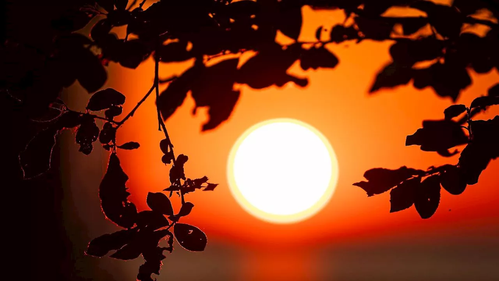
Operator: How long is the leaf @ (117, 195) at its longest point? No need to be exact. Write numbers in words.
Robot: Six centimetres.
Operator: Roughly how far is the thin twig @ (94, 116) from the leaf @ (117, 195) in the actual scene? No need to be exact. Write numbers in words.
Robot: Seven centimetres.
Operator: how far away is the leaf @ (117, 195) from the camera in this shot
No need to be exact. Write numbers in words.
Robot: Forty-one centimetres.
